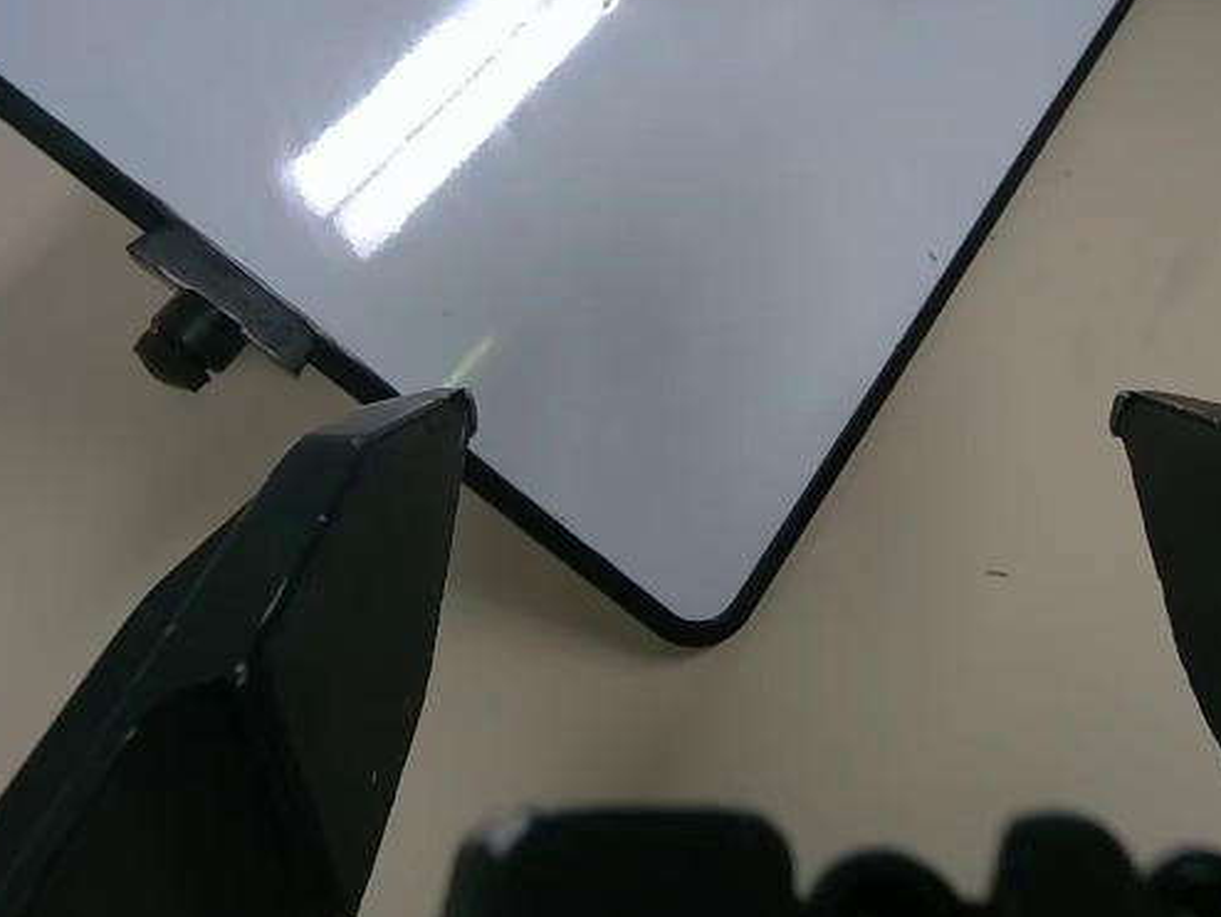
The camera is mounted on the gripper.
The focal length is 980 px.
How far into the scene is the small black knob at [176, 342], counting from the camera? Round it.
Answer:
The depth is 13 cm.
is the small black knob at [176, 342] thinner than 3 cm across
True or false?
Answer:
true
